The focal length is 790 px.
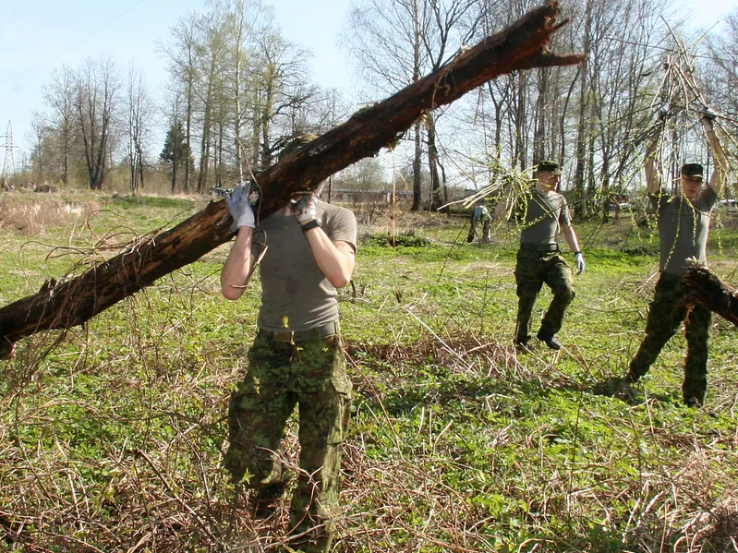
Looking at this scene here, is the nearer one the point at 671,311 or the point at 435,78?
the point at 435,78

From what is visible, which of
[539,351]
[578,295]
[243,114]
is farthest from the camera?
[243,114]

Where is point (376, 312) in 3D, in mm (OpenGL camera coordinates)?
(90, -421, -9184)

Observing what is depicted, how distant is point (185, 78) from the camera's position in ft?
136

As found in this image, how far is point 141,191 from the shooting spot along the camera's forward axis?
44.0 m

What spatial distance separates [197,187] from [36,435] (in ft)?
153

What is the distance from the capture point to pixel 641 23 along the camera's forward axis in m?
29.2

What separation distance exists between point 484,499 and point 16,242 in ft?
56.0

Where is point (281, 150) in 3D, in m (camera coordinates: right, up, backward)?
(-0.43, 0.63, -3.92)

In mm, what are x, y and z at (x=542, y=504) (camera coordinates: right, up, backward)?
(816, -1070, -3658)

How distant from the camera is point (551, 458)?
4380 mm

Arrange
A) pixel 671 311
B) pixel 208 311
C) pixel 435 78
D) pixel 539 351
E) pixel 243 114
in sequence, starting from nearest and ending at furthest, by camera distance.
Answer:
pixel 435 78
pixel 671 311
pixel 539 351
pixel 208 311
pixel 243 114

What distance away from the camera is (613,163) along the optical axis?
5748mm

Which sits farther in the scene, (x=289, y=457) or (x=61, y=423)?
(x=61, y=423)

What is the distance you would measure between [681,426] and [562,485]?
1670 mm

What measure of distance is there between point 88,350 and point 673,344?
5.80 m

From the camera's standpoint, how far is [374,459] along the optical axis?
4.33m

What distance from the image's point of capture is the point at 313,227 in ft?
10.9

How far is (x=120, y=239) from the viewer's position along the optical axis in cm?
424

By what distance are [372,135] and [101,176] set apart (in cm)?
5877

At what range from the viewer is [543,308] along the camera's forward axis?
9.71 metres

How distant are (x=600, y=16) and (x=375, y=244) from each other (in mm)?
16916

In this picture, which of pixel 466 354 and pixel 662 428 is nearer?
pixel 662 428
